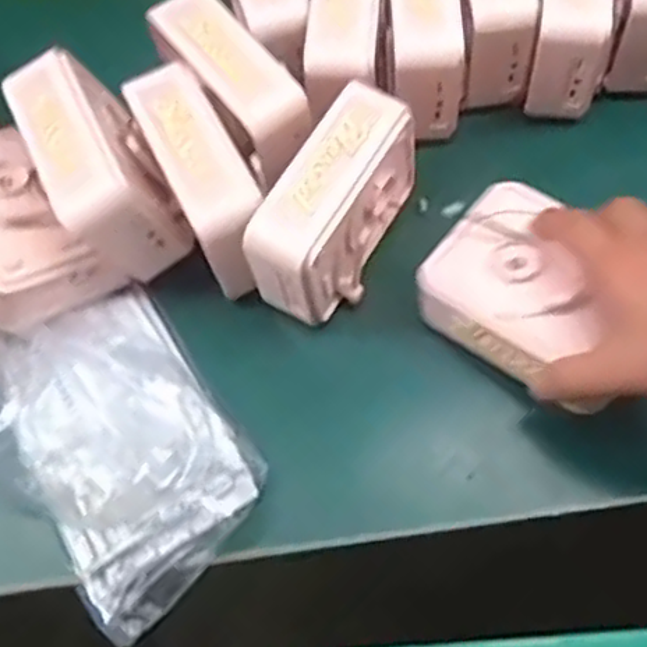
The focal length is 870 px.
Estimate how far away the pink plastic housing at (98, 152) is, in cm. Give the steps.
Opposite edges: (37, 58), (153, 279)
Physical size ~ 15.3 cm
Size in the image = sqrt((153 - 37)**2 + (279 - 58)**2) = 250 px
Distance from the camera = focal length * physical size / size in the image = 870 * 15.3 / 250 = 53.2 cm
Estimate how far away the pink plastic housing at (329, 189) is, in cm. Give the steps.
Opposite edges: (387, 94), (280, 310)
Physical size ~ 14.5 cm
Size in the image = sqrt((387 - 280)**2 + (310 - 94)**2) = 241 px
Distance from the camera = focal length * physical size / size in the image = 870 * 14.5 / 241 = 52.3 cm
